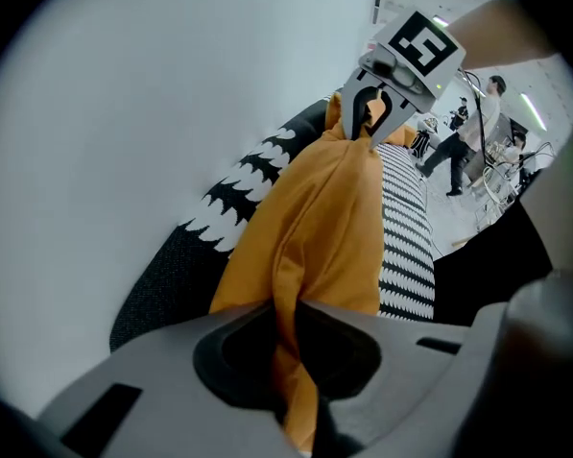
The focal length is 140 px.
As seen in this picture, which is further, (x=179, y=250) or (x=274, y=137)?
(x=274, y=137)

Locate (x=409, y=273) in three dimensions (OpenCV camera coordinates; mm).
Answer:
(438, 155, 419)

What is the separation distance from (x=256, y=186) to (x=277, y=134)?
126mm

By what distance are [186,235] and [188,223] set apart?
15 millimetres

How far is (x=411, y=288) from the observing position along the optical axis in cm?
38.8

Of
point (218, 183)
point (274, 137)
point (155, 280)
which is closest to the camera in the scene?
point (155, 280)

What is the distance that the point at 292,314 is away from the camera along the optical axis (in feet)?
0.319

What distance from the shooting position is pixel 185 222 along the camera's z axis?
0.139m

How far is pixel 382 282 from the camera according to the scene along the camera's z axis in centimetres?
40.0

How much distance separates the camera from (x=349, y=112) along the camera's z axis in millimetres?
161

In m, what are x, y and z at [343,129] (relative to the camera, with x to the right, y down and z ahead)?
(0.083, -0.146, 0.181)

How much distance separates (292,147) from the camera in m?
0.230

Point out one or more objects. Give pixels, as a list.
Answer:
- cushion (313, 227)

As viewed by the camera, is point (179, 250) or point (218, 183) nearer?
point (179, 250)

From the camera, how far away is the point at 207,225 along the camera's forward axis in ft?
0.474

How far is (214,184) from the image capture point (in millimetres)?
166

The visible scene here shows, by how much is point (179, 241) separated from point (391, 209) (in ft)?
2.298

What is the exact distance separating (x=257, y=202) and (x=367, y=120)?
202 millimetres
